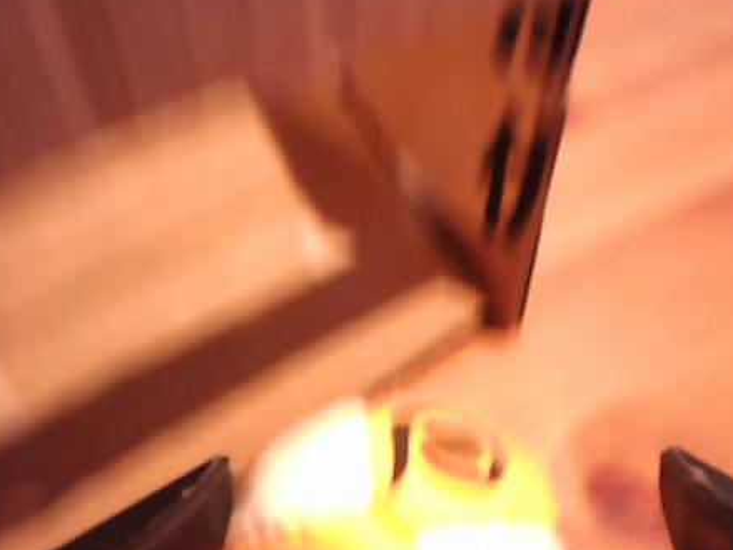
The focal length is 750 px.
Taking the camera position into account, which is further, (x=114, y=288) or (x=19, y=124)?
(x=114, y=288)

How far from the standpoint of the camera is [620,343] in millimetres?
197

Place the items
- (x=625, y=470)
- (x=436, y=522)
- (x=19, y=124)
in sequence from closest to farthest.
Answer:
(x=19, y=124) < (x=436, y=522) < (x=625, y=470)

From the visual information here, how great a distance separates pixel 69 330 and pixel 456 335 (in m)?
0.10

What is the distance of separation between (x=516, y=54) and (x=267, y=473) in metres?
0.09

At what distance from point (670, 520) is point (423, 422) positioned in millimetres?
44

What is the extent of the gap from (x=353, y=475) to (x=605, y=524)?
0.07m

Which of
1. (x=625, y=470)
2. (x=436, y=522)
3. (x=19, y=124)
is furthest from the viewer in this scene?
(x=625, y=470)

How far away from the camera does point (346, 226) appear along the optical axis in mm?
220

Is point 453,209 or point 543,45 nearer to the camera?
point 543,45

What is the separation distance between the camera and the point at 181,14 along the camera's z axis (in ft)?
0.29

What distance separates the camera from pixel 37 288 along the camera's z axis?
20.6cm

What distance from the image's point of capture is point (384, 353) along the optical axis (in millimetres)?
192

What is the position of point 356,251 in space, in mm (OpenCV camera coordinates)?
(-3, -7, 214)

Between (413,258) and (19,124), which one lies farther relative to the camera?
(413,258)

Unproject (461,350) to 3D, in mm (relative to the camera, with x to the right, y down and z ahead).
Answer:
(25, 20, 196)

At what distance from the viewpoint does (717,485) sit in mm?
107

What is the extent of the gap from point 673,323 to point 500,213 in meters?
0.06

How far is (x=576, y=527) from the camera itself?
6.39 inches

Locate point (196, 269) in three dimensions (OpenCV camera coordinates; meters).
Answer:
(-0.046, -0.001, 0.210)

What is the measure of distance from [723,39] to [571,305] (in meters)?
0.16

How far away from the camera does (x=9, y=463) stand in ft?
0.57

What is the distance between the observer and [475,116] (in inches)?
6.47
